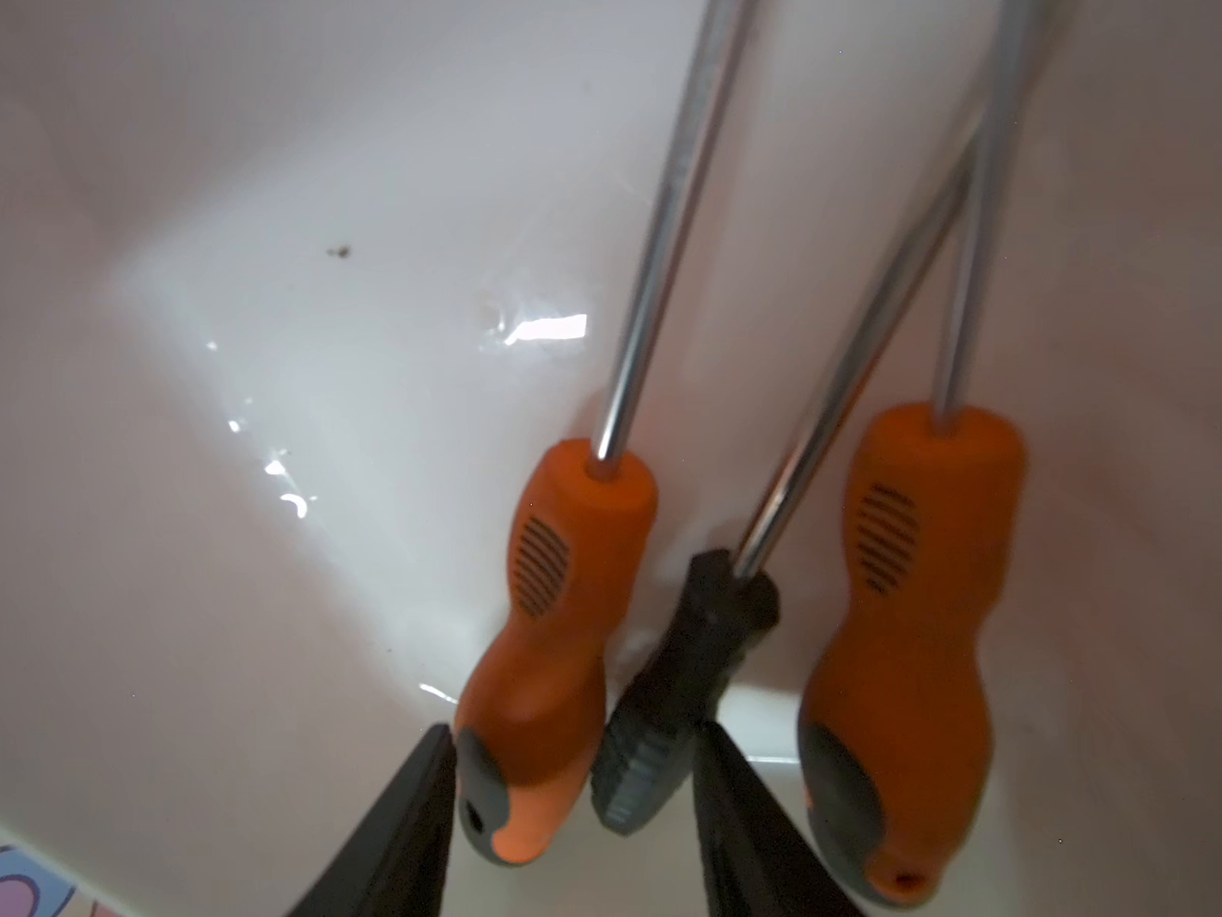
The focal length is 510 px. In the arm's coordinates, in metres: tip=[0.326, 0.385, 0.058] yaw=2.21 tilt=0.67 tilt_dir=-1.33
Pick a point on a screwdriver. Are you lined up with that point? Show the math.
Screwdriver: at (534, 701)
Where the gripper would land if lowered straight down: (588, 751)
Offset right in the image ≈ -0.006 m
Offset up in the image ≈ 0.012 m
Image right, in the arm's axes = (cos(yaw), sin(yaw)) = (cos(2.21), sin(2.21)) = (-0.597, 0.803)
Image up, in the arm's axes = (-sin(yaw), cos(yaw)) = (-0.803, -0.597)
Move = offset right · image right + offset up · image up = -0.006 · (-0.597, 0.803) + 0.012 · (-0.803, -0.597) = (-0.006, -0.012) m
Goal = tip + move = (0.326, 0.385) + (-0.006, -0.012) = (0.320, 0.373) m
Length of the move = √((-0.006)² + (-0.012)²) = 0.013 m
Lined up (within 0.02 m)? 0.013 < 0.02, so yes
